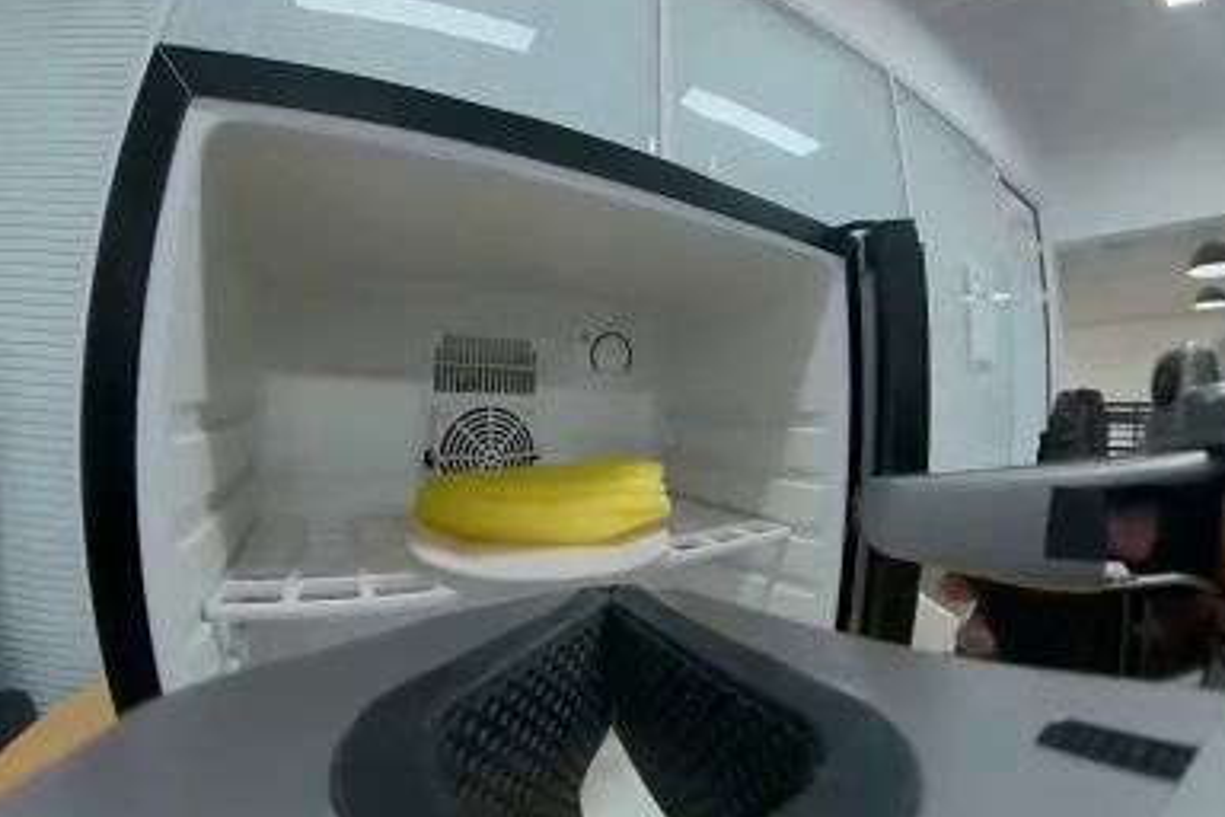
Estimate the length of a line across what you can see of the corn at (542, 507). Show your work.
Physical size ≈ 14.6 cm
Edge pixels: (419, 518), (664, 497)
Size in pixels = sqrt((664 - 419)^2 + (518 - 497)^2) = 246 px
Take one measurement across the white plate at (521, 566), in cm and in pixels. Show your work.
Physical size ≈ 13.8 cm
Edge pixels: (412, 550), (661, 557)
Size in pixels = sqrt((661 - 412)^2 + (557 - 550)^2) = 249 px
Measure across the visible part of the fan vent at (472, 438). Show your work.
Physical size ≈ 7.4 cm
Edge pixels: (440, 441), (532, 434)
Size in pixels = sqrt((532 - 440)^2 + (441 - 434)^2) = 92 px
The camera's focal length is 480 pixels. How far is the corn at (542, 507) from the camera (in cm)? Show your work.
Distance = focal length * physical size / size in pixels = 480 * 14.6 / 246 = 28.5 cm
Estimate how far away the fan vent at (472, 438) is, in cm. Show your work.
Distance = focal length * physical size / size in pixels = 480 * 7.4 / 92 = 38.6 cm
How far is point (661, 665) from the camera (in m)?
0.083
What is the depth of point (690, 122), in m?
1.101
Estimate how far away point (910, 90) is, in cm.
170.3
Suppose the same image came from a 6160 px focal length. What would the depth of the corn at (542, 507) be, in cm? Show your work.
Distance = focal length * physical size / size in pixels = 6160 * 14.6 / 246 = 365.6 cm
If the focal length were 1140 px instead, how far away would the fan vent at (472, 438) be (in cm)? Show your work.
Distance = focal length * physical size / size in pixels = 1140 * 7.4 / 92 = 91.7 cm
